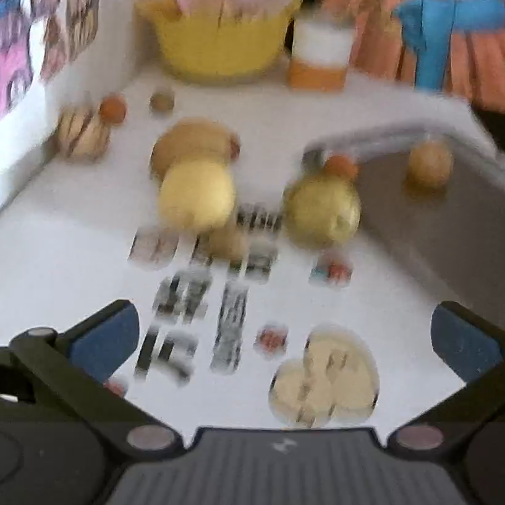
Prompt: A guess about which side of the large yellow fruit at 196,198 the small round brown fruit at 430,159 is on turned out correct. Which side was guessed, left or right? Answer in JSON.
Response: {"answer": "right"}

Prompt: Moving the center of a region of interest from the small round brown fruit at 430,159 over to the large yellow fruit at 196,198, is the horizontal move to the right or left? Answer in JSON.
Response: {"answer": "left"}

